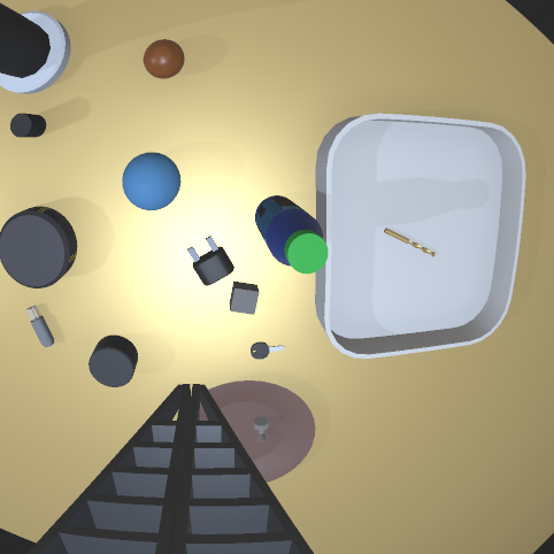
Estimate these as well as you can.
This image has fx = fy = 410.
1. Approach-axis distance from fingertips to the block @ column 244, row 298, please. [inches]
11.3 in
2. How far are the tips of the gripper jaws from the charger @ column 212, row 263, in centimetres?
28.7 cm
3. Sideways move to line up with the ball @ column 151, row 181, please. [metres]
left by 0.051 m
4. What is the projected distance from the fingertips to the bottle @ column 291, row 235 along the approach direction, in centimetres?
17.7 cm
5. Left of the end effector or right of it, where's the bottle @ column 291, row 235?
right
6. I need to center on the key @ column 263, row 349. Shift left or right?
right
